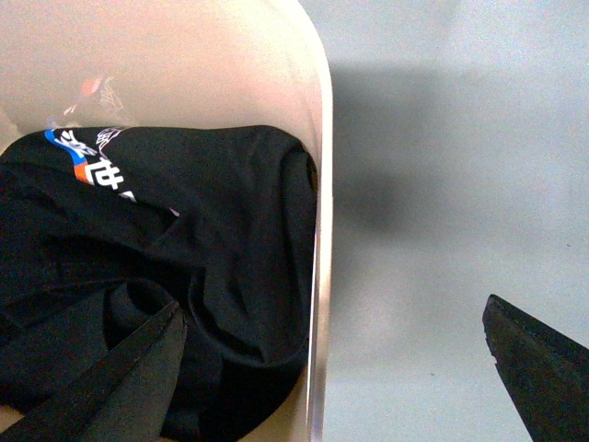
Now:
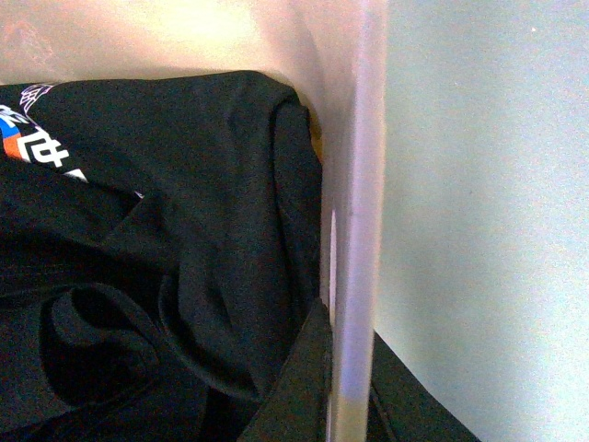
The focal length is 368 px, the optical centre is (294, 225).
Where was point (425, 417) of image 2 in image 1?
on the gripper
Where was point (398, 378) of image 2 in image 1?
on the gripper
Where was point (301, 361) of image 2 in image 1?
on the gripper
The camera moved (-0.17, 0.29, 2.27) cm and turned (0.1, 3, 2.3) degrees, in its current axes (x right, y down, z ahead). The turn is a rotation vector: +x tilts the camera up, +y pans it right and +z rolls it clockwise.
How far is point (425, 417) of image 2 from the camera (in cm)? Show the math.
Match in image 1: it moves with the camera, so can't triangulate
Depth ~ 6.3 cm
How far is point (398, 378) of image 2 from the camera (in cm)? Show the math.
Match in image 1: it moves with the camera, so can't triangulate
Depth ~ 7.1 cm
